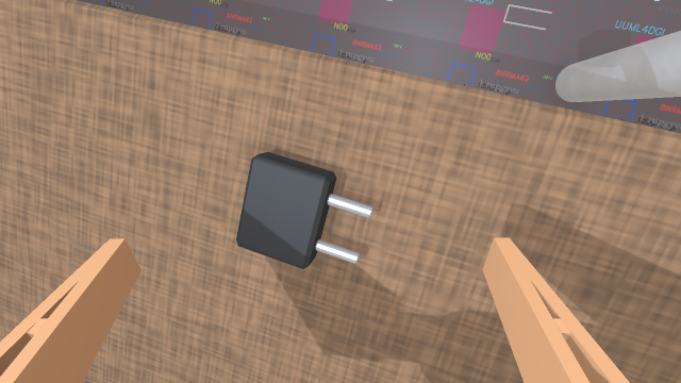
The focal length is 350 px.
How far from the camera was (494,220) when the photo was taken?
126 millimetres

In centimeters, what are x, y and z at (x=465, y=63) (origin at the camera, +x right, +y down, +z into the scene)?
(31.3, -32.1, 88.0)

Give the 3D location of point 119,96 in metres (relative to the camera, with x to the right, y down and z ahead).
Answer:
(-0.094, -0.040, 0.149)

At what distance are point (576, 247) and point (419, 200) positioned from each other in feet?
0.181

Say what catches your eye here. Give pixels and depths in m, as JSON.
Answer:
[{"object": "plug", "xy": [292, 211], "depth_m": 0.127}]

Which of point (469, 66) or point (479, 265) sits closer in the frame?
point (479, 265)

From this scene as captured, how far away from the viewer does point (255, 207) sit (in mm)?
130

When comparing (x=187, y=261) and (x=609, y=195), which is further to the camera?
(x=187, y=261)

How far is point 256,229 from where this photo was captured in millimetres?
132

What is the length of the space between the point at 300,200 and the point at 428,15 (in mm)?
902

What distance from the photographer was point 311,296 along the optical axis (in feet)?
0.490

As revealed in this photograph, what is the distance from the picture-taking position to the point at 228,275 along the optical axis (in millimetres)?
157

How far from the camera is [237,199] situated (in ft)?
0.483

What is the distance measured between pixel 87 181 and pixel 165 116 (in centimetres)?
5.4

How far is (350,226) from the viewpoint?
0.138 m

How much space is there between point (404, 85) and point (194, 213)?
103mm

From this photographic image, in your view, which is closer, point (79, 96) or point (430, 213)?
point (430, 213)

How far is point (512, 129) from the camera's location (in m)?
0.118
